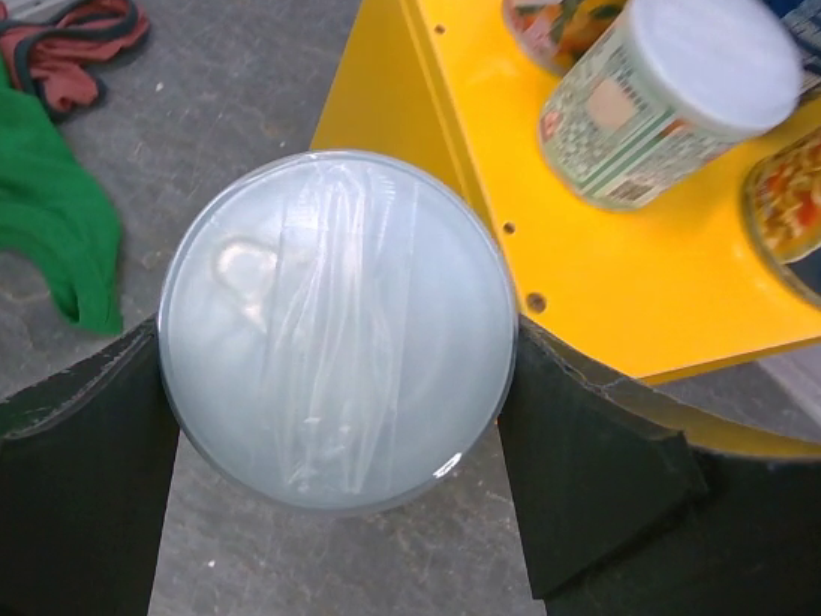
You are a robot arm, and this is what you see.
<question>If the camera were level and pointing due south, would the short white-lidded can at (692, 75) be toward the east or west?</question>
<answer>west</answer>
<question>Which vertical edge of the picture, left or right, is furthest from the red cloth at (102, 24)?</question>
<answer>right</answer>
